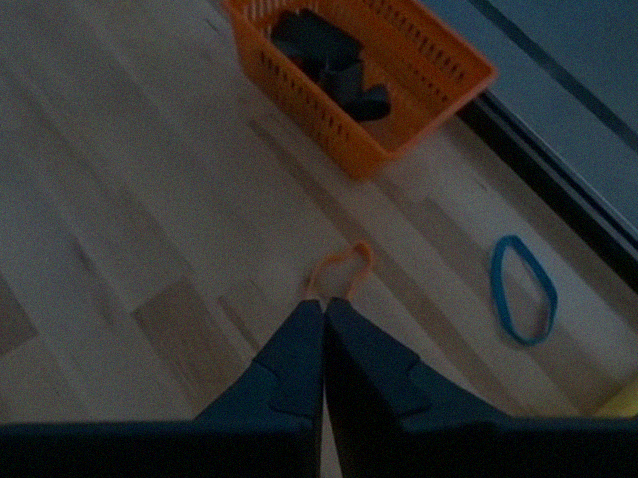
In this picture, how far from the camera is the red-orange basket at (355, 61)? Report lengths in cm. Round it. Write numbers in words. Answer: thirty-two centimetres
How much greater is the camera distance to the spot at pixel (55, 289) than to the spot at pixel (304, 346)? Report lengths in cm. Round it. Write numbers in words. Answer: eighteen centimetres
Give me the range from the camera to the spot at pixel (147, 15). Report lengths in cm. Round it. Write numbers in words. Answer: thirty-five centimetres
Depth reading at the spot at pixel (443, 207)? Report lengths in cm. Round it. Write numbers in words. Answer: thirty-four centimetres
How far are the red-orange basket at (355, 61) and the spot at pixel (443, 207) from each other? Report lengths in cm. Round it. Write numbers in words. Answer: twelve centimetres
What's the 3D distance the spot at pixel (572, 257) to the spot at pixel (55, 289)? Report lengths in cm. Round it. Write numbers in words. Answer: thirty-three centimetres
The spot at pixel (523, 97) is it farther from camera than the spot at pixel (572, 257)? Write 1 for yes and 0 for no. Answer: 1
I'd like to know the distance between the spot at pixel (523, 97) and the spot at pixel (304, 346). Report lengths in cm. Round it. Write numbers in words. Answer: one hundred seventy-nine centimetres
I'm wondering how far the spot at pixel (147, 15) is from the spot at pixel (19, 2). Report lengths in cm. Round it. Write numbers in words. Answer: nine centimetres
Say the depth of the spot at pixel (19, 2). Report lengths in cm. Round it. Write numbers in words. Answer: thirty-three centimetres
